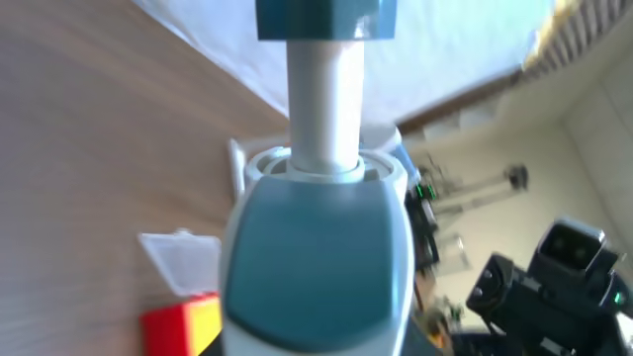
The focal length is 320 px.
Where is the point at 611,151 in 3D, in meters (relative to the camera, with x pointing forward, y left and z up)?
(2.840, -2.700, 0.247)

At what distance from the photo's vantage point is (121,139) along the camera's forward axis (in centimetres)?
36.4

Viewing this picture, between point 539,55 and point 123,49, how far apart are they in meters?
1.076

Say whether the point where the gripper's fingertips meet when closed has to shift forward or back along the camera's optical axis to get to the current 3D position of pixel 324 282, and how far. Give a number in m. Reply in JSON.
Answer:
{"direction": "back", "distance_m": 0.044}

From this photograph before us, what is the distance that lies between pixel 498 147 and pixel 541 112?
496 millimetres

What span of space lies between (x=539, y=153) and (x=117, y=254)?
393.1cm

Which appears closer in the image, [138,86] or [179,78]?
[138,86]

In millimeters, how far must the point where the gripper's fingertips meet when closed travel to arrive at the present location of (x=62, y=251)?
278

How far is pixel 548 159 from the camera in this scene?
3.251 m

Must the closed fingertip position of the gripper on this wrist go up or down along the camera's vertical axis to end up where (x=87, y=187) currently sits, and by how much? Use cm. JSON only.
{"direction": "up", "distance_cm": 2.8}

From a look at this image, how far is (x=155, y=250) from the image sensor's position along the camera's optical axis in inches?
14.09

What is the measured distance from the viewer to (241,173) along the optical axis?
1.813 ft

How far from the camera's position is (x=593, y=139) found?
2.998 meters

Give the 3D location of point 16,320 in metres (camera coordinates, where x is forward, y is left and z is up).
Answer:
(0.231, 0.213, -0.103)

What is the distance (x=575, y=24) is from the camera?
2.734ft

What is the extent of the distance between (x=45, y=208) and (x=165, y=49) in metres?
0.315

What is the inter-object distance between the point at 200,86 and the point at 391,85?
529mm

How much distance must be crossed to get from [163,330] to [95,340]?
55 millimetres

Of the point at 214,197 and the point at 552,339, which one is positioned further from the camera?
the point at 214,197

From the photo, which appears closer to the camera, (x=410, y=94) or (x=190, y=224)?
(x=190, y=224)

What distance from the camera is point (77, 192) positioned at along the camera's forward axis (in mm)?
300

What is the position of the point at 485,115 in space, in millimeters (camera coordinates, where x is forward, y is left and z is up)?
(2914, -1604, 587)

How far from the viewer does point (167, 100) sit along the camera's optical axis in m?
0.460

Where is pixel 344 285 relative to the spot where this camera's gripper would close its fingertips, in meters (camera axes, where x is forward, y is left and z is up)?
(-0.044, -0.005, 0.018)

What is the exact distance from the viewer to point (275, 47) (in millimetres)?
619

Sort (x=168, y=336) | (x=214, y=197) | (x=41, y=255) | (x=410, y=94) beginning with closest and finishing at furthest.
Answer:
(x=41, y=255) < (x=168, y=336) < (x=214, y=197) < (x=410, y=94)

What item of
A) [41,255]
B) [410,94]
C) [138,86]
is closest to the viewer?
[41,255]
